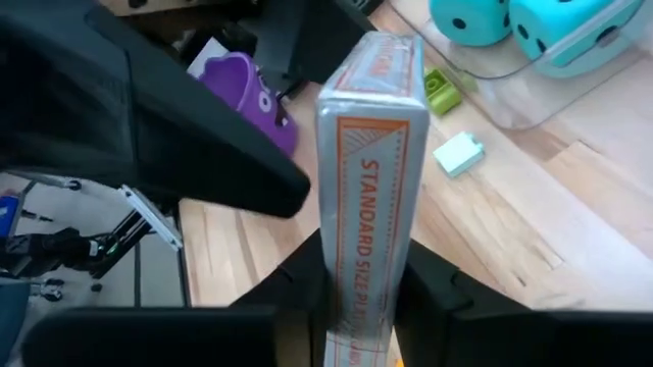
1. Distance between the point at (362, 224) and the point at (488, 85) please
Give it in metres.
Measured in 3D, the distance from the point at (362, 224) to the point at (488, 85) is 0.247 metres.
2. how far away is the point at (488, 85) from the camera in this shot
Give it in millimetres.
In this image, the depth of the point at (488, 85) is roughly 265 millimetres.
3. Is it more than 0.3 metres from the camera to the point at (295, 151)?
yes
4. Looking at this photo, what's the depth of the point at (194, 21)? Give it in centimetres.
The point at (194, 21) appears at a camera distance of 12.3 centimetres.
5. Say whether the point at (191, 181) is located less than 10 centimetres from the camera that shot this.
yes
